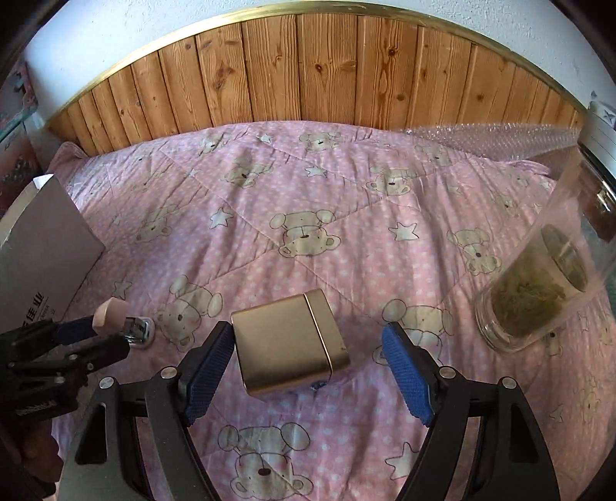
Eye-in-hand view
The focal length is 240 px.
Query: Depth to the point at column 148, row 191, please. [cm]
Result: 27.3cm.
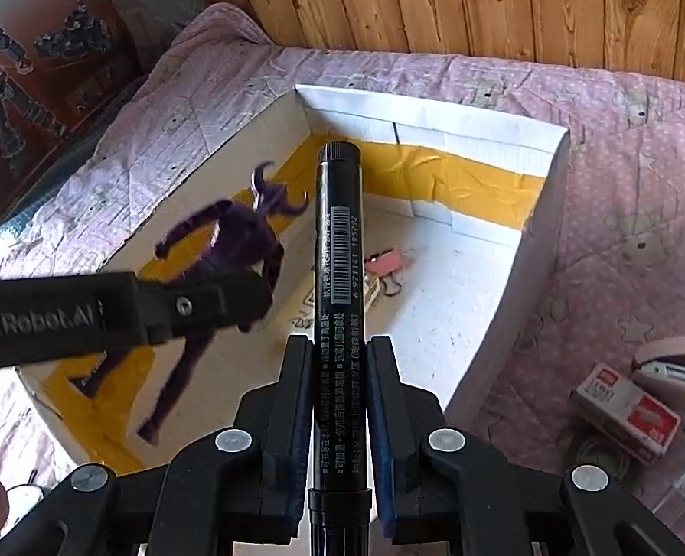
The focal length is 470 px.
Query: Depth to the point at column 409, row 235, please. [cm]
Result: 38.9cm.
